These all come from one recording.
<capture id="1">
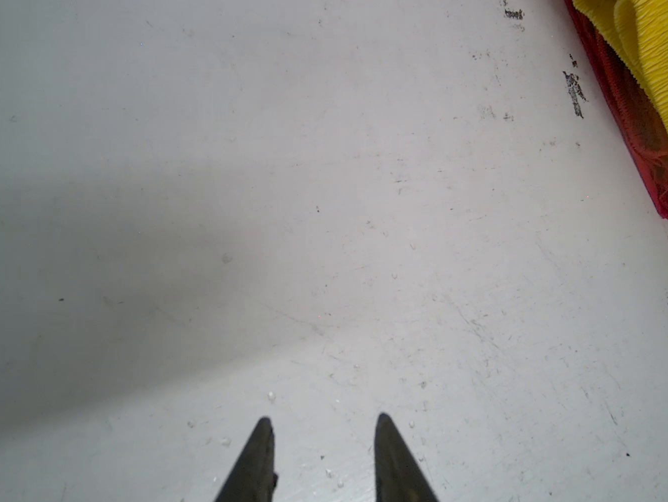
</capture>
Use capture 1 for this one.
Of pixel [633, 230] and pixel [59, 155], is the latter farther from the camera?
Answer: nope
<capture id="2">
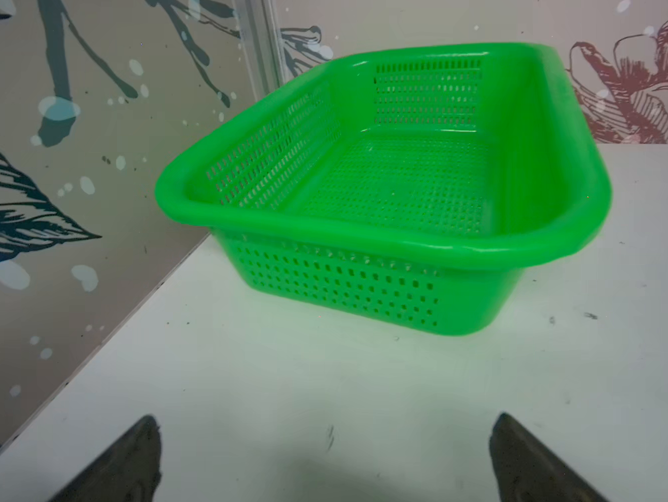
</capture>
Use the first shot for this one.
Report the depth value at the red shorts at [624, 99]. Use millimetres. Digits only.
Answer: 334
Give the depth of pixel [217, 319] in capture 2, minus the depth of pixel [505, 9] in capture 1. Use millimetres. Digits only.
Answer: -62
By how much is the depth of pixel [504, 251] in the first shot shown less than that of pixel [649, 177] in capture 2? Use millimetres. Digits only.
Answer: 71
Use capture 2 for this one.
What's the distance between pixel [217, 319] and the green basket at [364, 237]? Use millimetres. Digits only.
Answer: 157
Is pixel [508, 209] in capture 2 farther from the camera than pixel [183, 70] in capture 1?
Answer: yep
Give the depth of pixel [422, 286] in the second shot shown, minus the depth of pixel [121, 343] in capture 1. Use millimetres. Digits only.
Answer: 28
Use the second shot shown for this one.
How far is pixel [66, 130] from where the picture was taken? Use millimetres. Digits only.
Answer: 267
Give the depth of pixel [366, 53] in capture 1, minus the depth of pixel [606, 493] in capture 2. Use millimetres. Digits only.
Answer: 89
